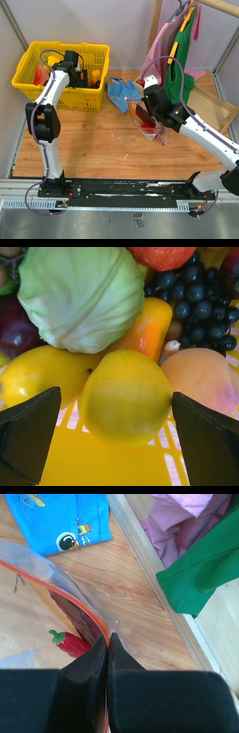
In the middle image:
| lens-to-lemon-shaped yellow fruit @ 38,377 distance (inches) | 5.8 |
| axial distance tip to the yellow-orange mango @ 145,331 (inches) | 3.0 |
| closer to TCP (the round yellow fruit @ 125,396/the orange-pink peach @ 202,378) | round yellow fruit |
